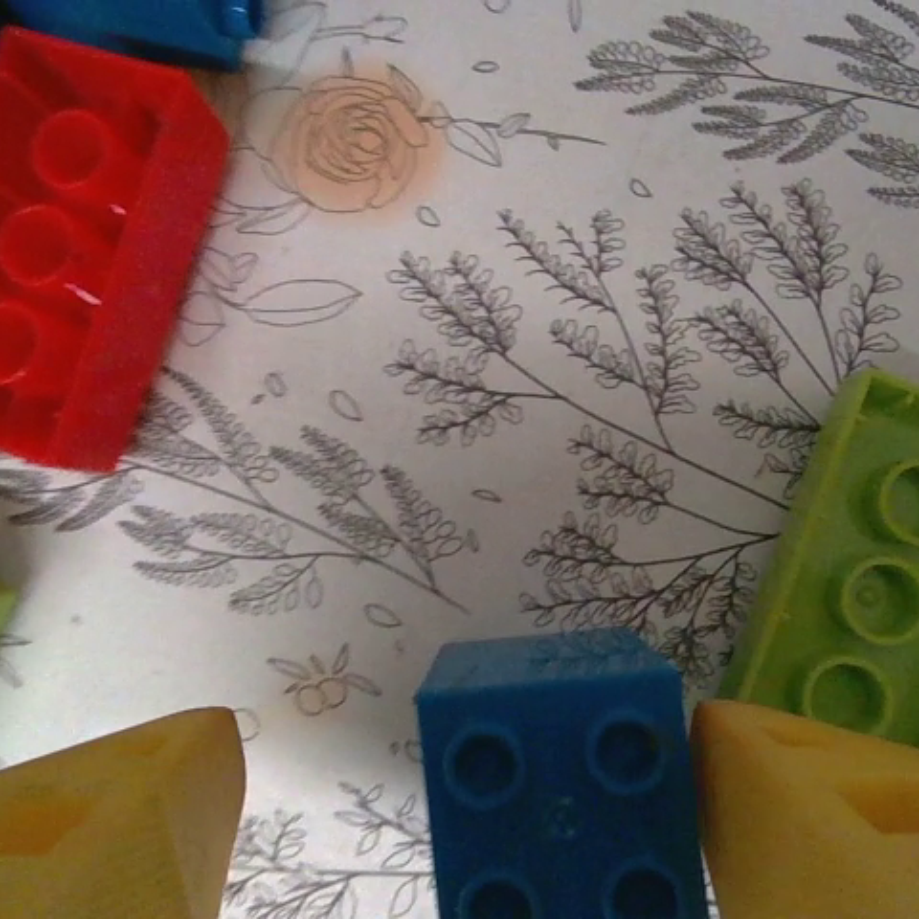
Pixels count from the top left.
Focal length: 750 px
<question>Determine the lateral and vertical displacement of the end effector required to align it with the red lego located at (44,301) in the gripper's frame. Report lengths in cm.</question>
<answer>6.5 cm to the left, then 4.5 cm up</answer>
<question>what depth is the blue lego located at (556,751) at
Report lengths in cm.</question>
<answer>8.5 cm</answer>
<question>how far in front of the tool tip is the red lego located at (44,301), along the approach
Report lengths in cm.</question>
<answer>4.6 cm</answer>
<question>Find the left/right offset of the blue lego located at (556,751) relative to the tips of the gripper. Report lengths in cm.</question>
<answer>1.0 cm to the right</answer>
